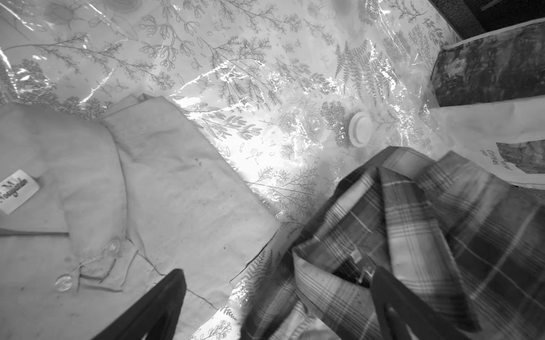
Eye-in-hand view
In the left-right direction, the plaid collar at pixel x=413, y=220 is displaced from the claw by 12.9 centimetres to the right.
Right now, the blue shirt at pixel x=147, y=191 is 18.7 centimetres from the gripper tips.
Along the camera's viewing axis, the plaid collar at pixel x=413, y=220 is 17.8 centimetres out.
